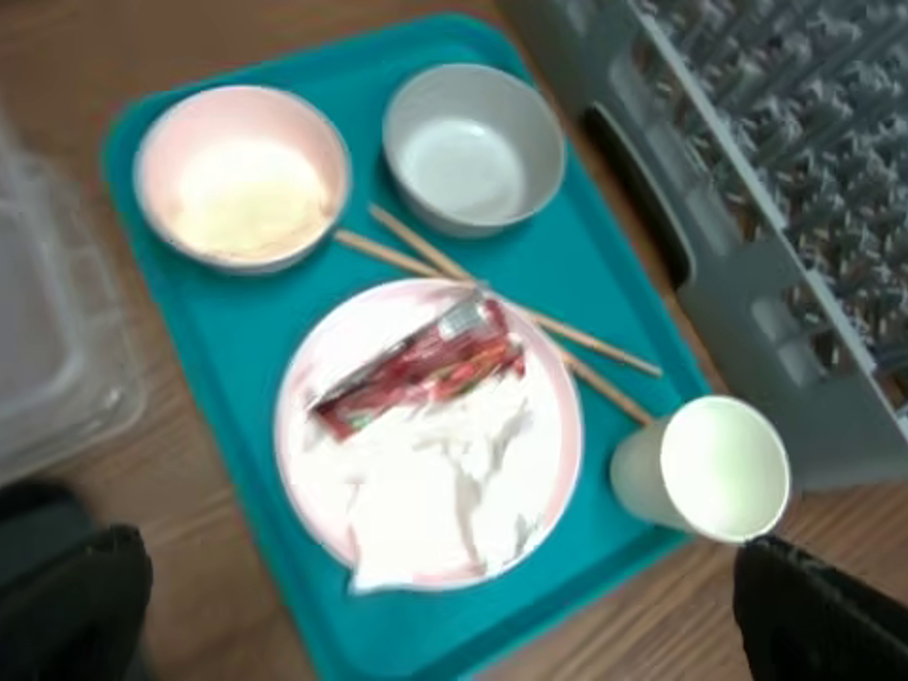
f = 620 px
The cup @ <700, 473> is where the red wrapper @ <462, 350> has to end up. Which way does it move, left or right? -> right
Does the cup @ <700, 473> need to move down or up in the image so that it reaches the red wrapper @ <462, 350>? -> up
